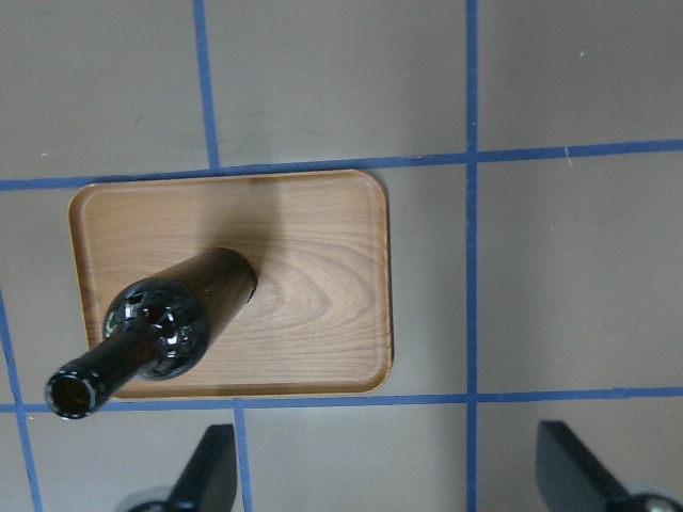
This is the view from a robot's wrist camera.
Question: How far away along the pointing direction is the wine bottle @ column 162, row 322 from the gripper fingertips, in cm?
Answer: ~16.0 centimetres

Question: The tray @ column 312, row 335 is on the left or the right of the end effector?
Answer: left

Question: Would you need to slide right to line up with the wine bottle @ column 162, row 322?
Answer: no

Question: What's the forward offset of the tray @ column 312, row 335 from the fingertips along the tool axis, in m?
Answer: ~0.332 metres

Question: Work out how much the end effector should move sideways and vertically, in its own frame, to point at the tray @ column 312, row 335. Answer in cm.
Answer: 4.5 centimetres to the left, 5.6 centimetres down

